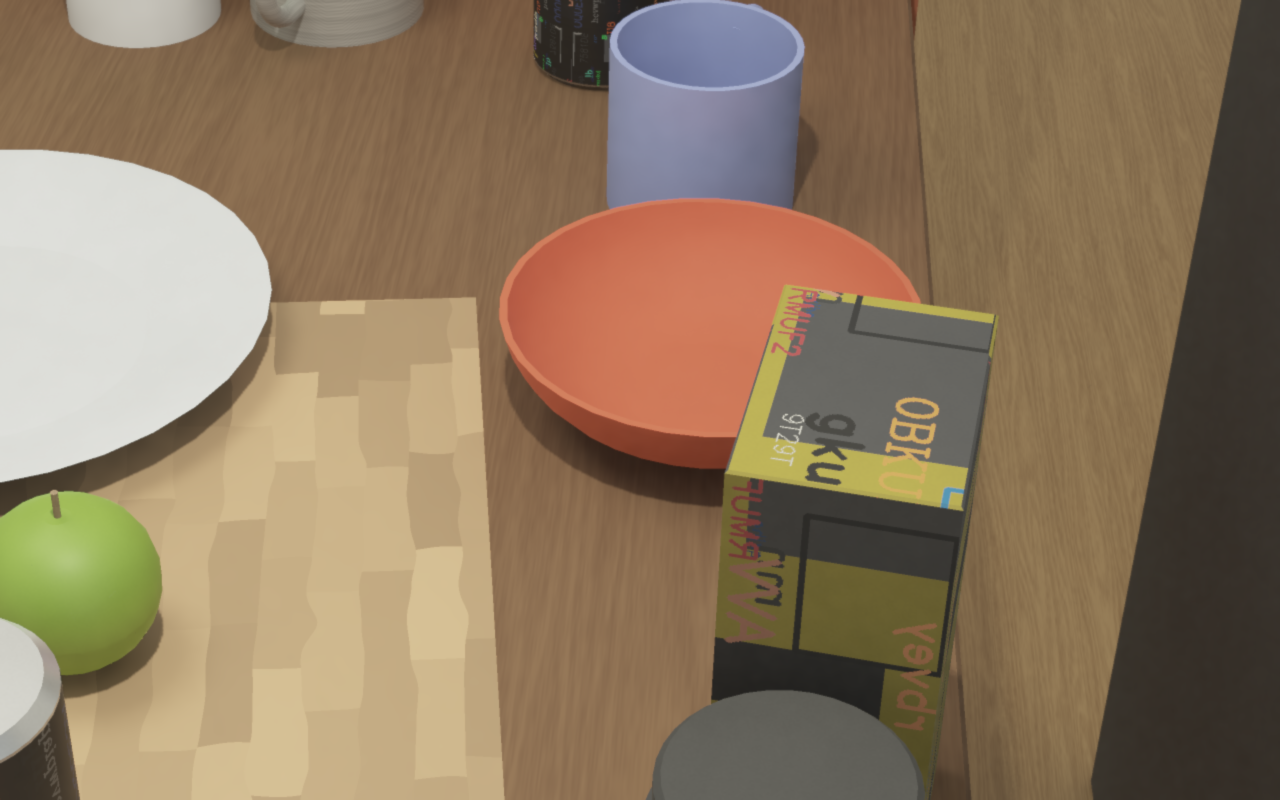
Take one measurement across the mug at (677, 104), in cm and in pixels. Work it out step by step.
Real span ≈ 8.2 cm
Endpoints: (609, 104), (799, 105)
Span in the image = sqrt((799 - 609)^2 + (105 - 104)^2) = 190 px
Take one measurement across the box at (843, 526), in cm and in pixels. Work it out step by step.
Real span ≈ 11.5 cm
Endpoints: (820, 694), (875, 297)
Span in the image = sqrt((875 - 820)^2 + (694 - 297)^2) = 401 px
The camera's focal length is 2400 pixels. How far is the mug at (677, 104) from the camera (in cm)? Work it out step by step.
Distance from the camera = focal length * real span / span in the image = 2400 * 8.2 / 190 = 103.6 cm
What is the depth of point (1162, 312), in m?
2.187
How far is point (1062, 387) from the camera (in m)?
2.089
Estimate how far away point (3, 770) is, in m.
0.625
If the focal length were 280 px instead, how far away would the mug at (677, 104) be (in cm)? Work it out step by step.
Distance from the camera = focal length * real span / span in the image = 280 * 8.2 / 190 = 12.1 cm
